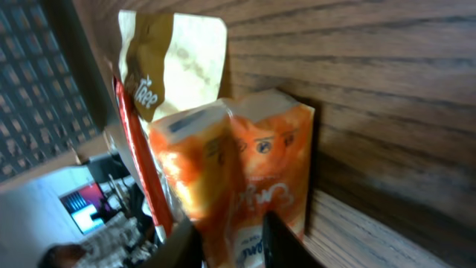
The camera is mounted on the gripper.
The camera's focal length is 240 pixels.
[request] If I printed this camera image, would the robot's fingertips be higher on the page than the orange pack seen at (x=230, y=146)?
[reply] No
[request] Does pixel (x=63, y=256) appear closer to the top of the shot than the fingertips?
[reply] No
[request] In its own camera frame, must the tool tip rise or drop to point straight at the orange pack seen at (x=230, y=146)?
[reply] Up
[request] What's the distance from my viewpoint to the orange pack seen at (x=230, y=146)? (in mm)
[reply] 73 mm
